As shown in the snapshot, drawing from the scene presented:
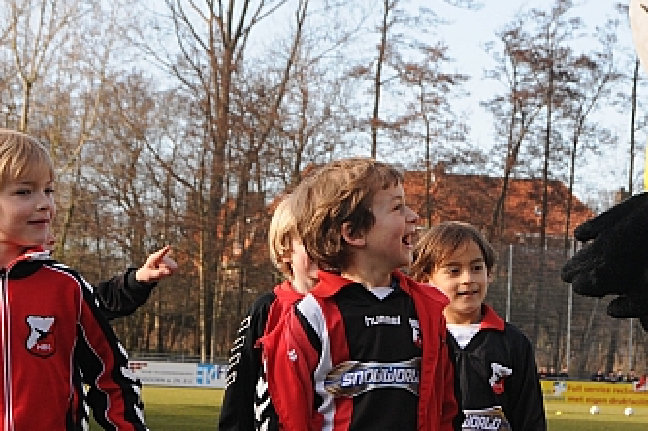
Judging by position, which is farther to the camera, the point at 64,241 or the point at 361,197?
the point at 64,241

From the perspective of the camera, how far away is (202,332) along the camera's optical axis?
46.7m

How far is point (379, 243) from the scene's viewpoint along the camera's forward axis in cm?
401

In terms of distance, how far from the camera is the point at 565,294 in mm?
48651

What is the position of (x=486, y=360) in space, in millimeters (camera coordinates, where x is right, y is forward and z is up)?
(562, 5040, -502)

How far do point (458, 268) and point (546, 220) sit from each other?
49.1 m

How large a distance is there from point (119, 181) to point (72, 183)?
1865 mm

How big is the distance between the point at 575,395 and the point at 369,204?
40.3 m

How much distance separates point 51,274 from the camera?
13.5 ft

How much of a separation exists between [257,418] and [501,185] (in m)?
48.7

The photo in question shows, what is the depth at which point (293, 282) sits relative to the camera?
4.82m

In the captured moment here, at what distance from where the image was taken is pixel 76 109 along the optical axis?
145ft

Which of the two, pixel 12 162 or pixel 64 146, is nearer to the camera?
pixel 12 162

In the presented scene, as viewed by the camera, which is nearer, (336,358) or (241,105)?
(336,358)

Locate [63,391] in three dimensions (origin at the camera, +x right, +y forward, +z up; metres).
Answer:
(-0.70, 4.01, -0.48)

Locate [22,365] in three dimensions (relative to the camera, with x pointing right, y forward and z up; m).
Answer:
(-0.80, 3.94, -0.40)

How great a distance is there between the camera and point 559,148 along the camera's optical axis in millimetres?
52858

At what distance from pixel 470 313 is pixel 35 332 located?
5.58 feet

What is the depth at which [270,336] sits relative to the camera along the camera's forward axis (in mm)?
3963

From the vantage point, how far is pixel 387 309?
3957 mm

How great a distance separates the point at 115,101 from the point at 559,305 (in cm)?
1580
